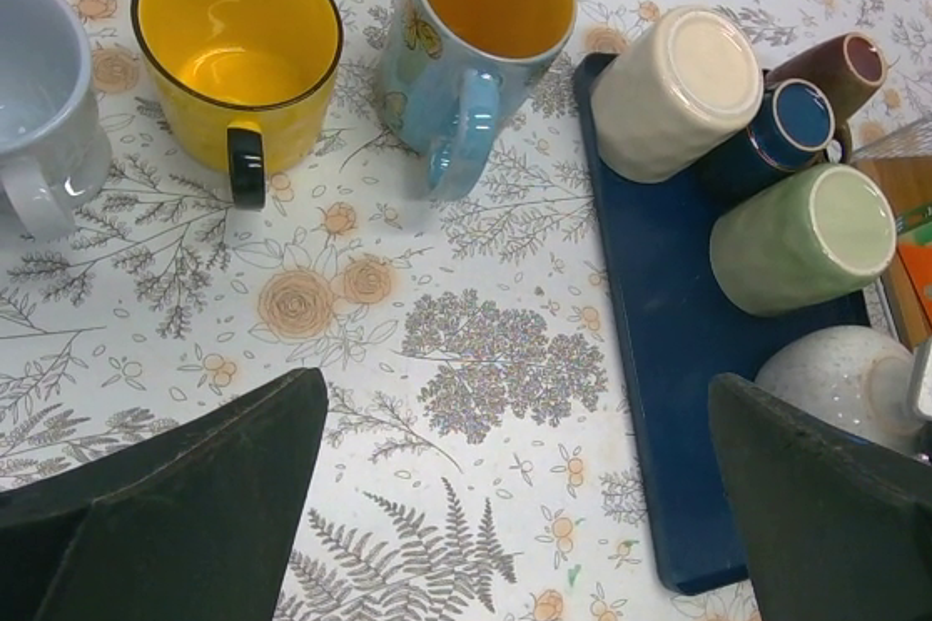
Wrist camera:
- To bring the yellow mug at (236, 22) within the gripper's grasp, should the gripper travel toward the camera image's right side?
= no
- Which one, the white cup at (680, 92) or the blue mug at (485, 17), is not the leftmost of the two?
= the white cup
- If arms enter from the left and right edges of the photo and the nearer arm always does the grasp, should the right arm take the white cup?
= yes
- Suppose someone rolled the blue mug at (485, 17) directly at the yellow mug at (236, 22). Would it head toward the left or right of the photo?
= left
